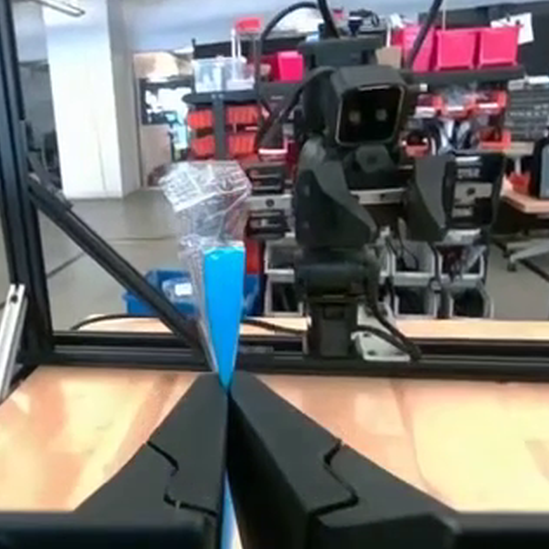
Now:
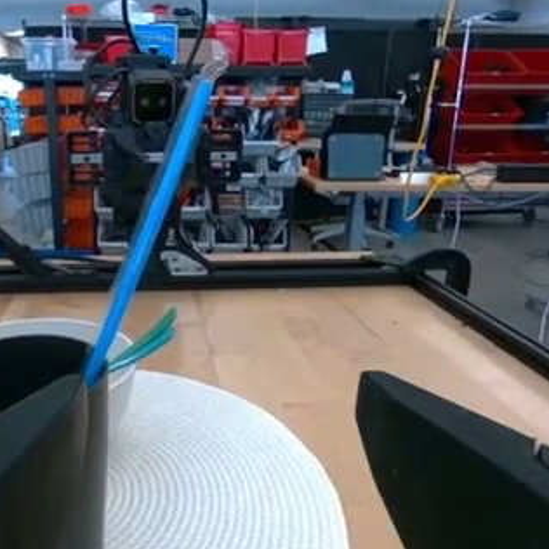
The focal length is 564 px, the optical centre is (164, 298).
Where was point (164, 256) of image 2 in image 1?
[355, 336]
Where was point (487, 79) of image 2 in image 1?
out of view
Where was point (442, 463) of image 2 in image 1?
on the gripper
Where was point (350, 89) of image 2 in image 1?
out of view
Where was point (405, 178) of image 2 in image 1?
out of view
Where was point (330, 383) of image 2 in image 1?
out of view
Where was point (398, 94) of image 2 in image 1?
out of view
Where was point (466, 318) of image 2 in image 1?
out of view
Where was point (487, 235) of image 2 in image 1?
out of view
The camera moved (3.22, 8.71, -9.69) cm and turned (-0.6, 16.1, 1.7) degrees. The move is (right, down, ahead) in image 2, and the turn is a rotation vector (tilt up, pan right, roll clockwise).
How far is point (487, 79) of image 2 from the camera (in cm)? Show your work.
Same point in image 1: out of view, so can't triangulate
Depth ≈ 363.2 cm
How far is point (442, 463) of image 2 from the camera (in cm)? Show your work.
Same point in image 1: it moves with the camera, so can't triangulate
Depth ≈ 7.9 cm
